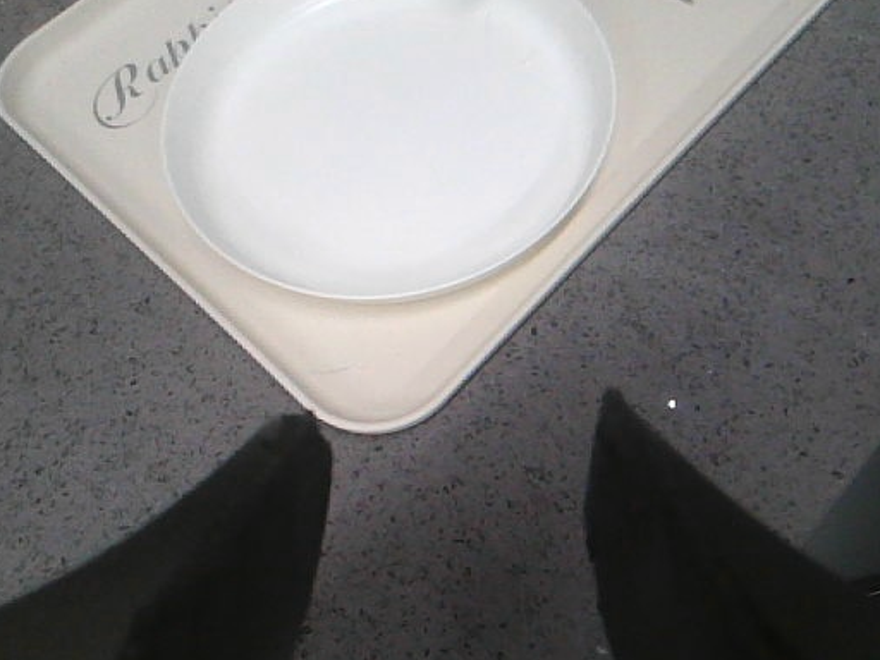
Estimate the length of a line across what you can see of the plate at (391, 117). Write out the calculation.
Physical size ≈ 18.3 cm
Edge pixels: (164, 119), (612, 119)
Size in pixels = 612 − 164 = 448 px
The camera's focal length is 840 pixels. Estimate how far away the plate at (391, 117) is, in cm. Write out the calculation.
Depth = focal length × physical size / size in pixels = 840 × 18.3 / 448 = 34.3 cm
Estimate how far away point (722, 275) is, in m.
0.311
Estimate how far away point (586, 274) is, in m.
0.317
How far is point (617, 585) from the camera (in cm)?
10.4
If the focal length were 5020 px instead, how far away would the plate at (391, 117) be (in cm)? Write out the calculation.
Depth = focal length × physical size / size in pixels = 5020 × 18.3 / 448 = 205.1 cm
